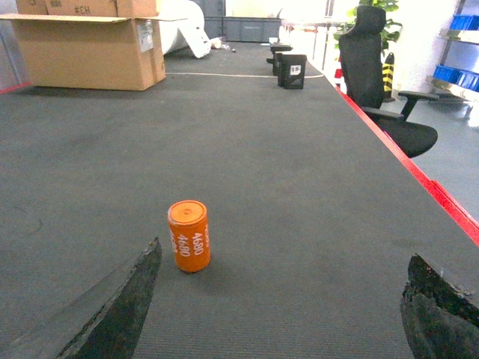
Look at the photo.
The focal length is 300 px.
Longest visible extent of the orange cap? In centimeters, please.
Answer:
9 centimeters
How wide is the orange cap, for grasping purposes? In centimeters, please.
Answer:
4 centimeters
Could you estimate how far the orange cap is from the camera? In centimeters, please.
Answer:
34 centimeters
